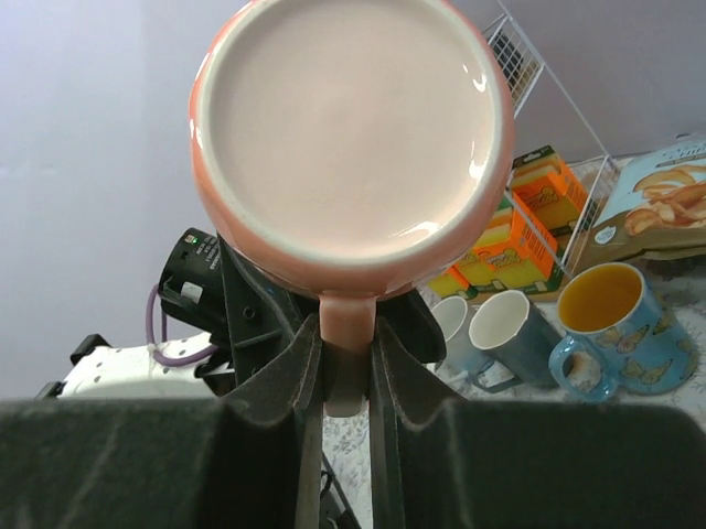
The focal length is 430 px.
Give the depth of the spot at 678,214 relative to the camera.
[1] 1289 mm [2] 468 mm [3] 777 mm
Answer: [2]
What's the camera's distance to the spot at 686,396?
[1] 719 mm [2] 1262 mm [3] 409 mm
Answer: [3]
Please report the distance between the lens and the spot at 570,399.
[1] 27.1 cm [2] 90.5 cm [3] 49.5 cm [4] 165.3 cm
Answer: [3]
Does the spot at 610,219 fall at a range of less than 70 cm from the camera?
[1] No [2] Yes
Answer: [2]
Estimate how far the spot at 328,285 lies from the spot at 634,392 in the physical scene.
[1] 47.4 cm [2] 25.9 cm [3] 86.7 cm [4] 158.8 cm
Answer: [1]
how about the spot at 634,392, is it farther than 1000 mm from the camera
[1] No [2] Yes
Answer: [1]
